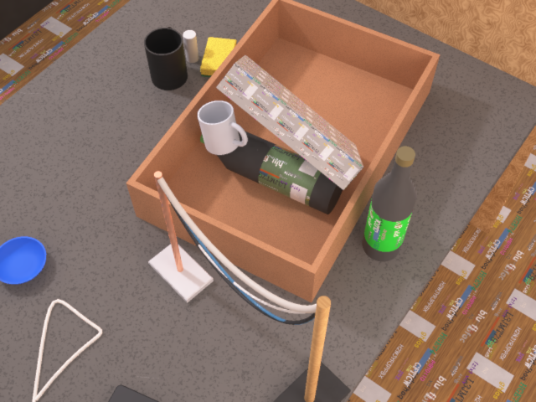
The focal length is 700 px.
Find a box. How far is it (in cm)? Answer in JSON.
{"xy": [291, 121], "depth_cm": 124.7}
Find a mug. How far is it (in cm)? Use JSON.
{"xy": [220, 132], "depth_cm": 134.5}
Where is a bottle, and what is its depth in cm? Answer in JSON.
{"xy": [390, 209], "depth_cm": 120.8}
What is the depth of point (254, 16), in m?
1.741
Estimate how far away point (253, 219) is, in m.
1.415
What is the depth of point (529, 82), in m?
1.613
